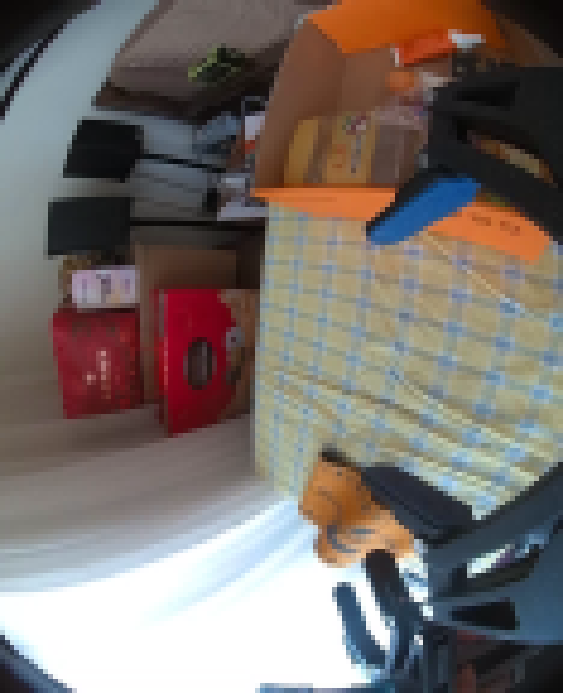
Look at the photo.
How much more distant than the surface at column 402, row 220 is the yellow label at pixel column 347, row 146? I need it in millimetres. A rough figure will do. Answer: 84 millimeters farther.
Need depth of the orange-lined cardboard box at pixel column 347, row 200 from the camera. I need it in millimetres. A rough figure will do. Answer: The depth is 180 millimeters.
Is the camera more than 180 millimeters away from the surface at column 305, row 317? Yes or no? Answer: yes
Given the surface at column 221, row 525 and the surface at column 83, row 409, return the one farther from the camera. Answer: I think the surface at column 83, row 409.
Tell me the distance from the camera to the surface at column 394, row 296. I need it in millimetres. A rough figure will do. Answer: Roughly 234 millimeters.
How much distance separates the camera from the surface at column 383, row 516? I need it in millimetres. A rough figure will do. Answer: Around 228 millimeters.
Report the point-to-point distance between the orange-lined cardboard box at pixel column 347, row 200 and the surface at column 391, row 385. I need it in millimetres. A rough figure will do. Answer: Just about 174 millimeters.
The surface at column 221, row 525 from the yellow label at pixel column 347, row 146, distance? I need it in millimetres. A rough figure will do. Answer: Around 474 millimeters, point to point.
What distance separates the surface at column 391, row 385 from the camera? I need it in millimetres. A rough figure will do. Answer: The surface at column 391, row 385 sits about 248 millimeters away.
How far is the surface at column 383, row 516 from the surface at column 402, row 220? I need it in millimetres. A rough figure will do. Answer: Close to 267 millimeters.
